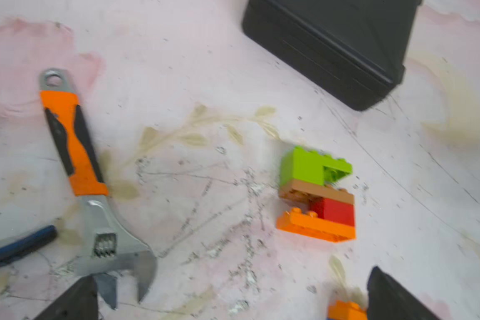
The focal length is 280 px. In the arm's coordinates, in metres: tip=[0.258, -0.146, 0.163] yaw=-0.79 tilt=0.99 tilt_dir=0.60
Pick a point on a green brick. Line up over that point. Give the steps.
Green brick: pixel (310, 167)
Where the gripper would land: (185, 295)
Error right in the image ≈ 0.106 m
Error up in the image ≈ 0.099 m
Image right, in the arm's axes = (cos(yaw), sin(yaw)) = (cos(-0.79), sin(-0.79)) = (0.704, -0.710)
Image up, in the arm's axes = (-sin(yaw), cos(yaw)) = (0.710, 0.704)
Move = error right · image right + error up · image up = 0.106 · (0.704, -0.710) + 0.099 · (0.710, 0.704) = (0.145, -0.006) m
Target = tip + move = (0.258, -0.146) + (0.145, -0.006) = (0.403, -0.152) m
Distance to move = √(0.145² + (-0.006)²) = 0.145 m
Lined up before the move (within 0.02 m)? 0.145 ≥ 0.02, so no
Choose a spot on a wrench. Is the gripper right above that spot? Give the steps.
Wrench: pixel (113, 251)
Where the gripper would land: (185, 295)
Error right in the image ≈ -0.057 m
Error up in the image ≈ 0.028 m
Image right, in the arm's axes = (cos(yaw), sin(yaw)) = (cos(-0.79), sin(-0.79)) = (0.704, -0.710)
Image up, in the arm's axes = (-sin(yaw), cos(yaw)) = (0.710, 0.704)
Move = error right · image right + error up · image up = -0.057 · (0.704, -0.710) + 0.028 · (0.710, 0.704) = (-0.020, 0.060) m
Target = tip + move = (0.258, -0.146) + (-0.020, 0.060) = (0.238, -0.086) m
Distance to move = √((-0.020)² + 0.060²) = 0.063 m
Lined up (within 0.02 m)? 0.063 ≥ 0.02, so no
